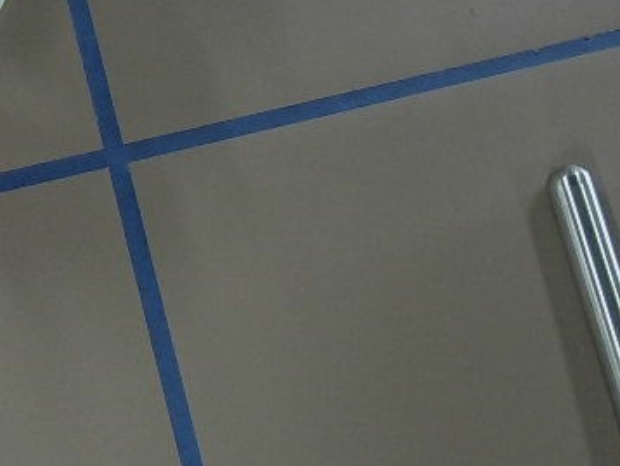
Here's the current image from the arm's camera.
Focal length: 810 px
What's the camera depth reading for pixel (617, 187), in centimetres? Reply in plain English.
From where the picture was taken, pixel (617, 187) is about 43.7 centimeters away.
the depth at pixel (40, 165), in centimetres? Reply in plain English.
The estimated depth of pixel (40, 165) from the camera is 40.5 centimeters.
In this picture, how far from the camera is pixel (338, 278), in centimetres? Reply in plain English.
The camera's distance to pixel (338, 278) comes out to 41.5 centimeters.
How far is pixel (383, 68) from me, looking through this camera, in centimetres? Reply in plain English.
The z-distance from the camera to pixel (383, 68) is 43.0 centimeters.
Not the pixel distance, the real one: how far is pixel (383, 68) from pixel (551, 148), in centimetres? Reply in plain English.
Straight-line distance, pixel (383, 68) to pixel (551, 148): 10.2 centimeters.
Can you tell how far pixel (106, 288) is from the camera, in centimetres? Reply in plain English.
Pixel (106, 288) has a depth from the camera of 40.2 centimeters.
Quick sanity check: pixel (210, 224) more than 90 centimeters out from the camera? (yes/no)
No
